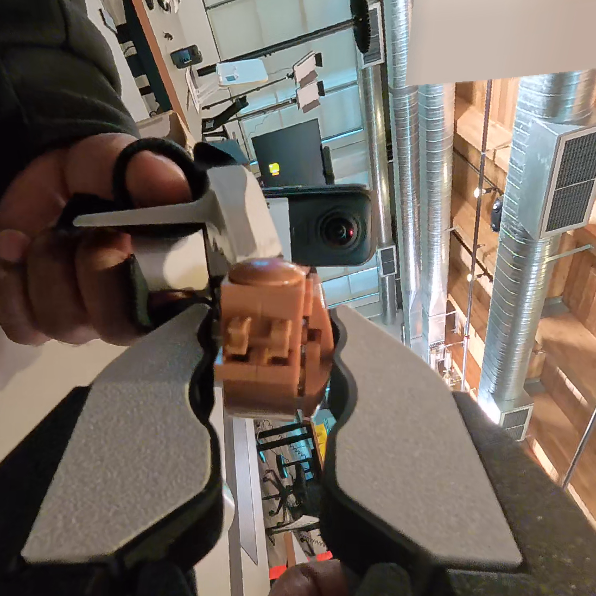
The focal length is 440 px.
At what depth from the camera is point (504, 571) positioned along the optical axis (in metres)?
0.059

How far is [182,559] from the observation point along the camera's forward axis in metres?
0.068

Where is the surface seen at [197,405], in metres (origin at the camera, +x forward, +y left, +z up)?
(0.091, 0.022, -0.024)

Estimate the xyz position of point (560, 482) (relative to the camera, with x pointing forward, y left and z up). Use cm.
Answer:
(419.5, -249.1, -180.2)

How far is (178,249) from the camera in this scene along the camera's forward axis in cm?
18.7

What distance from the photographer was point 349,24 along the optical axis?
10.944ft

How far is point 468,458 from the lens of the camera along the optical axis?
7.8 cm

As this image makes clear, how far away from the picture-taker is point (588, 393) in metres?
3.658

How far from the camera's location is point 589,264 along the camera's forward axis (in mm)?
3942

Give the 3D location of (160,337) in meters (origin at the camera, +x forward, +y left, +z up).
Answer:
(0.107, 0.035, -0.010)

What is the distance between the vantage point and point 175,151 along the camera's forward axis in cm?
15.8

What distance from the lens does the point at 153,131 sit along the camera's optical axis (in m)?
0.456
